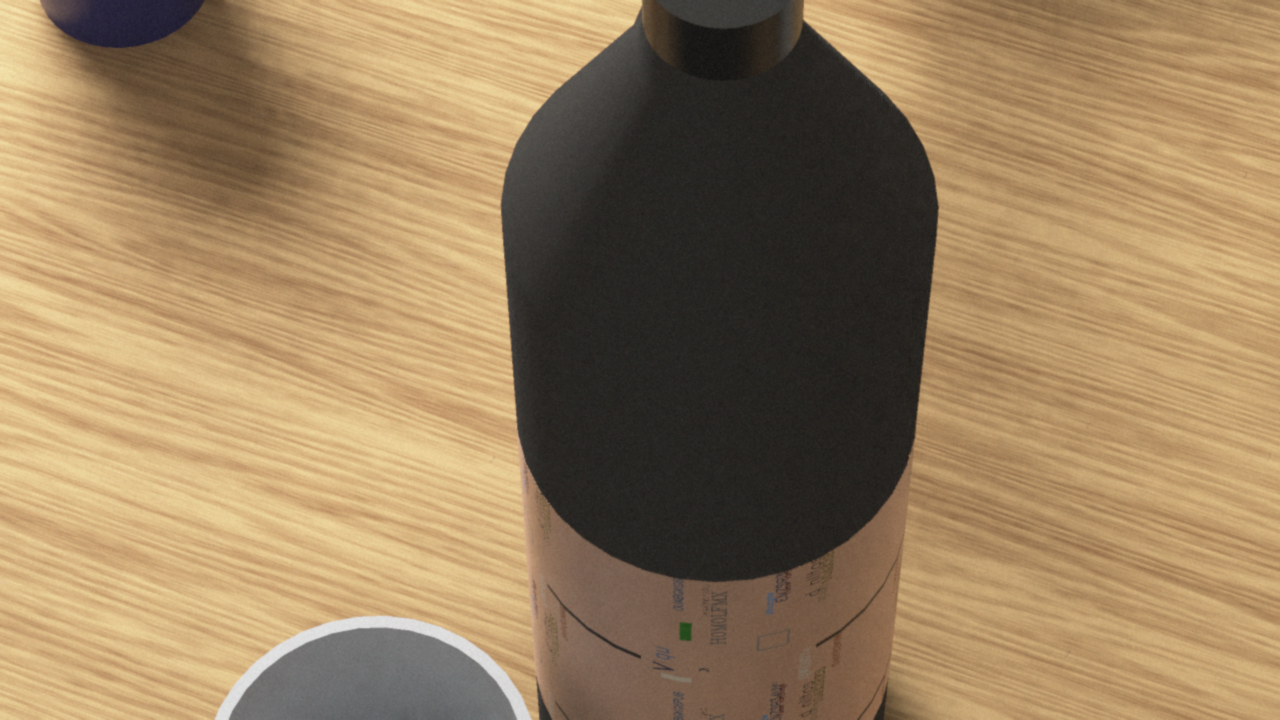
Q: What's the range from the camera to the surface at <567, 390>? Reply in plain English.
A: It's 71.7 cm away.
Q: please estimate depth for the surface at <769, 544>
Reply in plain English.
A: The depth is 74.8 cm.
Q: Which one is farther, camera-wise: the surface at <629, 20> or the surface at <398, 654>? Reply in plain English.
A: The surface at <629, 20> is the more distant one.
